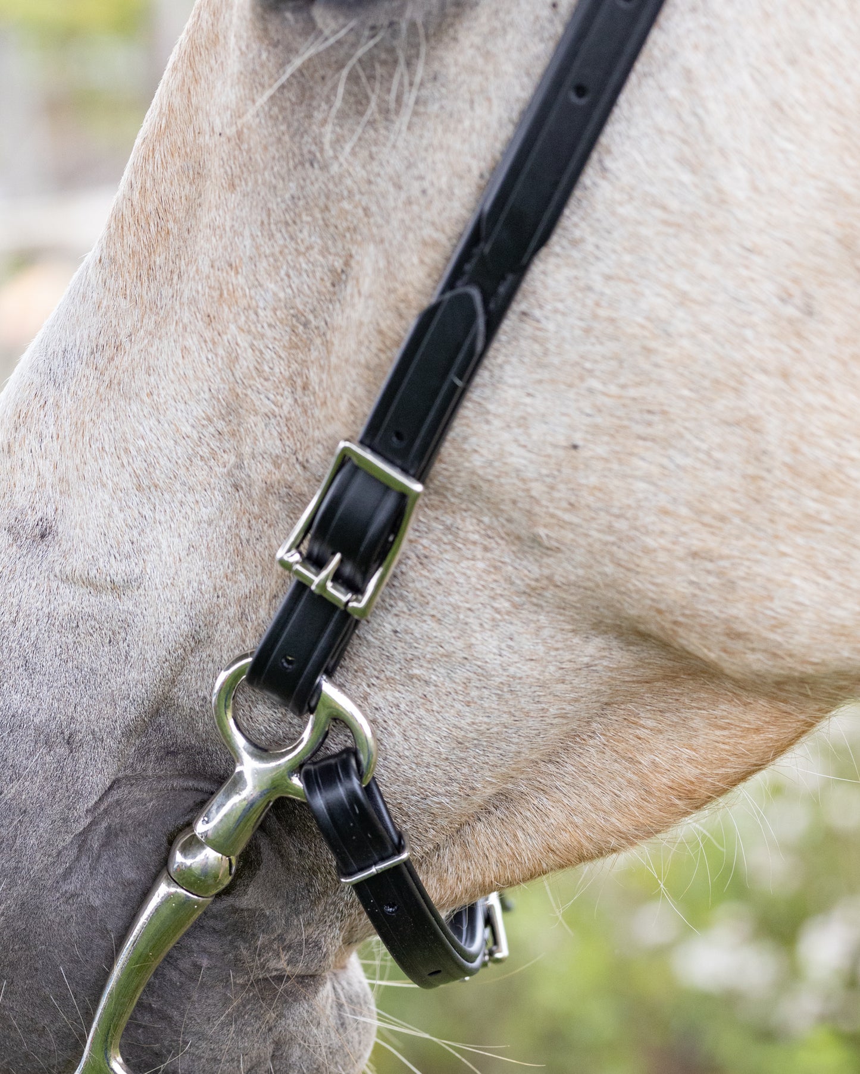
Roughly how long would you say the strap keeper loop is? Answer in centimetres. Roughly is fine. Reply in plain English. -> Measured along its longest side, the strap keeper loop is about 2 cm.
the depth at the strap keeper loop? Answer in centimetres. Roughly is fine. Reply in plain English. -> The strap keeper loop sits 41 cm from the camera.
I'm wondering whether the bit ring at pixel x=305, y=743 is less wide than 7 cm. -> yes
